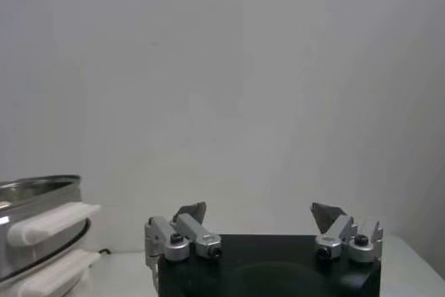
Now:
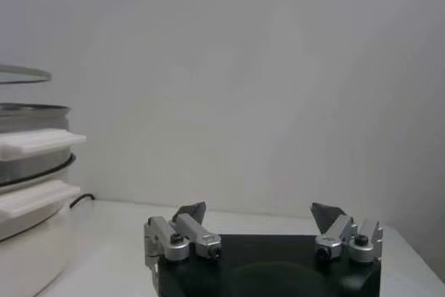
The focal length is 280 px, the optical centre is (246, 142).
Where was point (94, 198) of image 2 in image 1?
[109, 253]
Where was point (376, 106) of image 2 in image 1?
[362, 125]
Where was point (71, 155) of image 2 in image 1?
[87, 220]
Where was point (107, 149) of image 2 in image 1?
[116, 203]
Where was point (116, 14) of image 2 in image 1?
[109, 77]
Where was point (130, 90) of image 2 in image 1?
[131, 144]
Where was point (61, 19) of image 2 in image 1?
[59, 90]
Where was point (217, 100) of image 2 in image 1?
[213, 142]
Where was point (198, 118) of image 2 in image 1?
[198, 161]
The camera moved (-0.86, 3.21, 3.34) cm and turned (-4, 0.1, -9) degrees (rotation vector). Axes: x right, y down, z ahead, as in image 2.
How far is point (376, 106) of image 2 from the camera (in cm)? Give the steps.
Same point in image 1: (362, 125)
Lens distortion: small
Without the rotation = (362, 125) rotated by (4, -0.1, 9) degrees = (365, 124)
Disparity in y = 124 − 106 = 18 px
Pixels from centre = 124 − 142 = -18 px
Depth = (focal length × move down − pixels from centre × move ahead) ÷ disparity = (280 × 3.21 − (-18) × 3.34) ÷ 18 = (898.8 − (-60.12)) ÷ 18 = 958.92 ÷ 18 = 53.3 cm
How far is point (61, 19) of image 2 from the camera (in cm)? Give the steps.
Same point in image 1: (59, 90)
Lens distortion: small
Without the rotation = (59, 90) rotated by (4, -0.1, 9) degrees = (67, 40)
Disparity in y = 40 − 19 = 21 px
Pixels from centre = 40 − 142 = -102 px
Depth = (focal length × move down − pixels from centre × move ahead) ÷ disparity = (280 × 3.21 − (-102) × 3.34) ÷ 21 = (898.8 − (-340.68)) ÷ 21 = 1239.48 ÷ 21 = 59.0 cm
